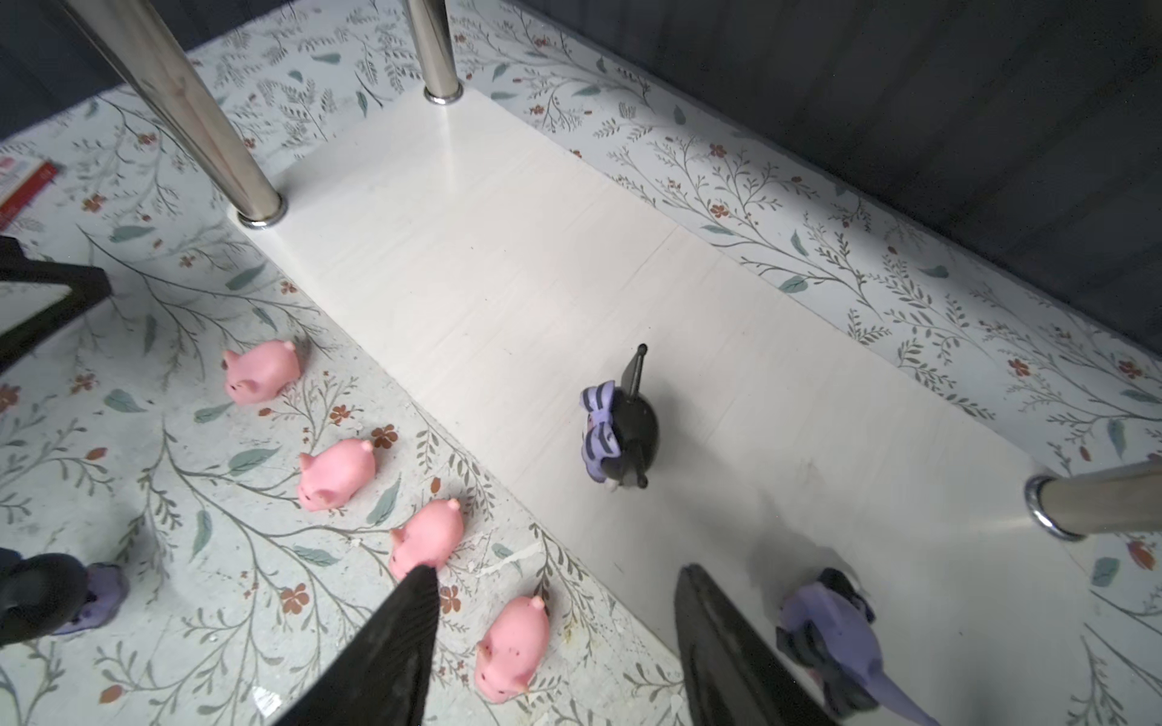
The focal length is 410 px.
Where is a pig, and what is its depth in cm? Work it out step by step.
Location: (510, 651)
Opposite edges: (485, 635), (540, 660)
Apparent size = sqrt((540 - 485)**2 + (660 - 635)**2) = 60 px
Real size ~ 3.1 cm
Distance from the camera = focal length * real size / apparent size = 410 * 3.1 / 60 = 21.2 cm
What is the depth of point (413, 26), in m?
0.282
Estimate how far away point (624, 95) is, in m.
0.436
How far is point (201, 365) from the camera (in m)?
0.290
